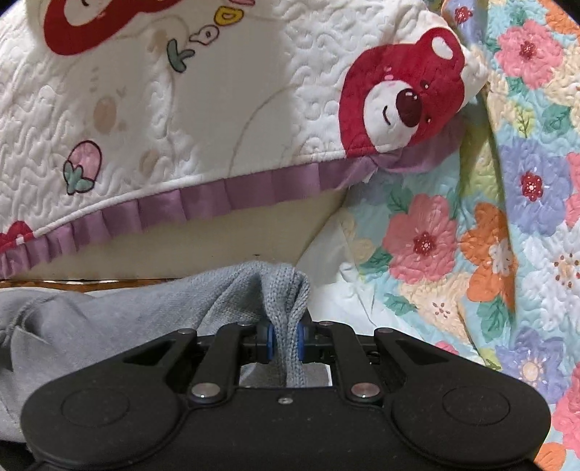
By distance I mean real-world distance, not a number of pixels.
point-to-point distance pixel (85, 203)–pixel (287, 119): 293 millimeters
depth to pixel (331, 36): 270 millimeters
depth reading for pixel (373, 61): 280 millimeters
farther object (pixel (208, 382) | pixel (413, 245)): Pixel (413, 245)
pixel (85, 203) depth (from camera): 296 millimeters
pixel (287, 119) range from camera: 306 millimeters
measured depth of pixel (71, 225): 300 millimeters
